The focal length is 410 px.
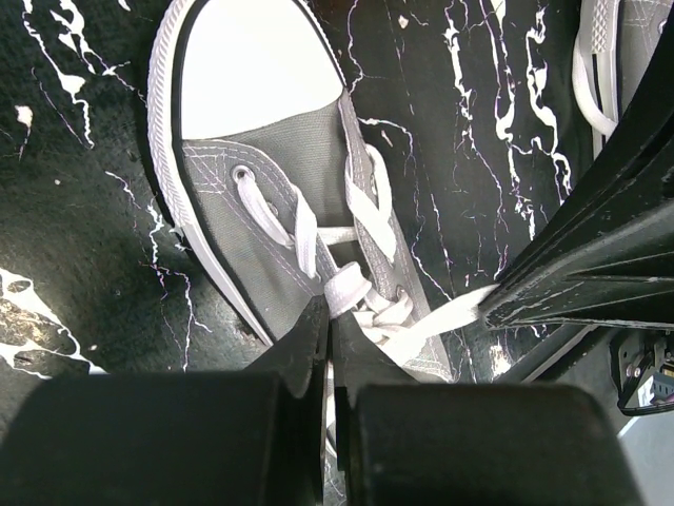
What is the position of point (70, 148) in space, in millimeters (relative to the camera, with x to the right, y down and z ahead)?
(-107, -43, 162)

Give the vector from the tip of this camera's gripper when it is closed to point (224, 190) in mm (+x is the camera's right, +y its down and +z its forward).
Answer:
(-42, -45, 9)

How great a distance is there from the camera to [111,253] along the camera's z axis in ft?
0.572

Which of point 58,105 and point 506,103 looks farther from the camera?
point 506,103

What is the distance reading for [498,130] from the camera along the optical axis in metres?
0.278

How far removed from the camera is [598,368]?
15.09 inches

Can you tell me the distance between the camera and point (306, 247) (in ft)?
0.522

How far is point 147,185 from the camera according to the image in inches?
6.98

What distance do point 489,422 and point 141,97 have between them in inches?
7.34

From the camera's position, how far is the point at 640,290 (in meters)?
0.145

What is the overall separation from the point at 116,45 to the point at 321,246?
11.7cm

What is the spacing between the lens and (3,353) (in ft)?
0.527

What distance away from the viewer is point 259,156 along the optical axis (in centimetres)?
15.5

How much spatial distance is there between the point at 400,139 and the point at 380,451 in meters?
0.225

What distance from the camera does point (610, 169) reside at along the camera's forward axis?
13.1cm

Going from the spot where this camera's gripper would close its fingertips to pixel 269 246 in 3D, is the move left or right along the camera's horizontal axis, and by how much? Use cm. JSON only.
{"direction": "left", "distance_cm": 2.6}

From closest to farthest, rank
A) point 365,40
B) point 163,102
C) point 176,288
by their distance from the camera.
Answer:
point 163,102, point 176,288, point 365,40

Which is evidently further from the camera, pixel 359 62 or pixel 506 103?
pixel 506 103

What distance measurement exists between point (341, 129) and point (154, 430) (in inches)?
5.84

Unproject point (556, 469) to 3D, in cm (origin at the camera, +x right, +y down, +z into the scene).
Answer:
(1.7, 1.6, 3.1)

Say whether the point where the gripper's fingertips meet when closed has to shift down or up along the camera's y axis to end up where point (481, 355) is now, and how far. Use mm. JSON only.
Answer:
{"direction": "down", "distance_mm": 54}

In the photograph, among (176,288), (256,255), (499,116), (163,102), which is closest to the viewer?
(163,102)

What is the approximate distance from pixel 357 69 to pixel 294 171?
0.307ft

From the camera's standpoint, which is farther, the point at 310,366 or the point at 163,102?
the point at 163,102

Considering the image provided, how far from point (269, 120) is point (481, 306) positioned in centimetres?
10.8

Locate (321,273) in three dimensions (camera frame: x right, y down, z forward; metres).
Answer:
(-0.007, 0.007, 0.162)

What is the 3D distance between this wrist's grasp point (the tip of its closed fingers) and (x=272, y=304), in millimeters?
39
